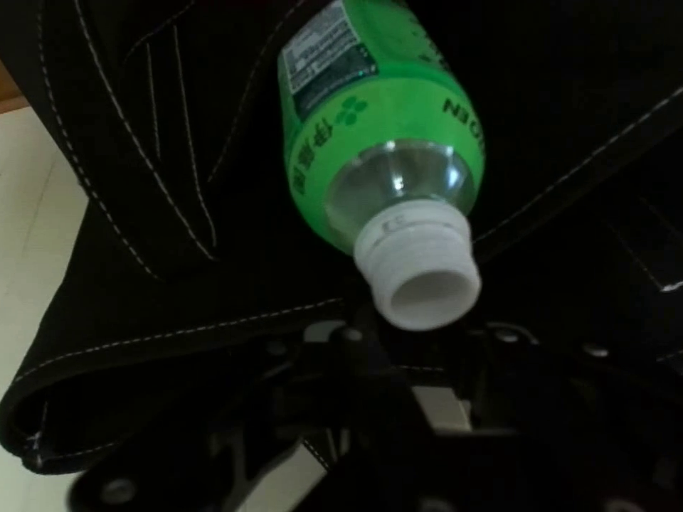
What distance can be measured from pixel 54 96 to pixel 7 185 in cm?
61.4

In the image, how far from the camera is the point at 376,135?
0.459 ft

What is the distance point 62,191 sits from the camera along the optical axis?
0.67 m

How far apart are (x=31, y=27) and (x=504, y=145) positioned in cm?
37.0

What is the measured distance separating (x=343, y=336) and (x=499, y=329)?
4.0 centimetres

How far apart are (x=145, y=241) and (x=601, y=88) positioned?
0.19 metres

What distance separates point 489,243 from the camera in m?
0.22

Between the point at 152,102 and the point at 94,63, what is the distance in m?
0.13

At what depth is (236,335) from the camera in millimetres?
195

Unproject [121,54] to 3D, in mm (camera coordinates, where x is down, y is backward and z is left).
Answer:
(-158, -398, 172)

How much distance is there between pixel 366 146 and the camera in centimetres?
14.1

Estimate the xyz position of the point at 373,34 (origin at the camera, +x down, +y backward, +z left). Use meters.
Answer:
(-0.067, -0.159, -0.009)

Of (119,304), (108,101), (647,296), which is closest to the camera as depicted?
(108,101)

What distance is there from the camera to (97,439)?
0.26 meters

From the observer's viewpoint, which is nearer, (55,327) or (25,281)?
(55,327)

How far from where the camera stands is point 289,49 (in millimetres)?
185

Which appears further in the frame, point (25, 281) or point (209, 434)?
point (25, 281)

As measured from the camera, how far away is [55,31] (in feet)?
0.64

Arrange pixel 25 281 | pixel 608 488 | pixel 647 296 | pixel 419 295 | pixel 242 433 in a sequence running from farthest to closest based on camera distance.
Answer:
1. pixel 25 281
2. pixel 647 296
3. pixel 419 295
4. pixel 242 433
5. pixel 608 488

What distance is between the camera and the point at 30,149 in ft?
2.48

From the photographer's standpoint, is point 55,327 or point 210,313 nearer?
point 210,313

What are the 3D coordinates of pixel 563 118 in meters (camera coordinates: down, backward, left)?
(-0.053, -0.210, -0.086)

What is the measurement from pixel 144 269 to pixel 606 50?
0.20 m
